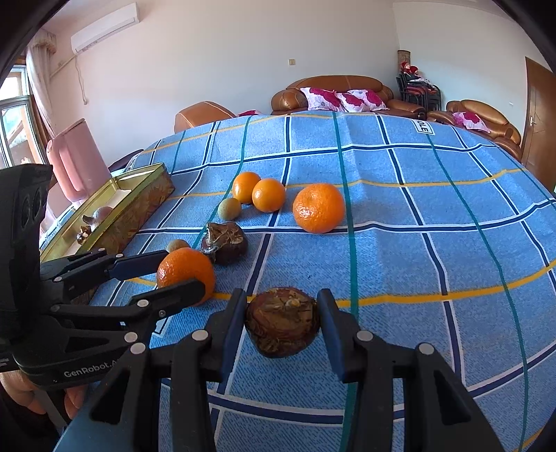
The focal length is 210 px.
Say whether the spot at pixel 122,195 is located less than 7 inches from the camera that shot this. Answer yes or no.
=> No.
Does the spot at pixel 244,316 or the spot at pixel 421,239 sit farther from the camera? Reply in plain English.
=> The spot at pixel 421,239, it's more distant.
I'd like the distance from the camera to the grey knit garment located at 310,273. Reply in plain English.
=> No grey knit garment in view, so I can't say.
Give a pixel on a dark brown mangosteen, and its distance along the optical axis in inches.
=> 282,321, 3.8 inches
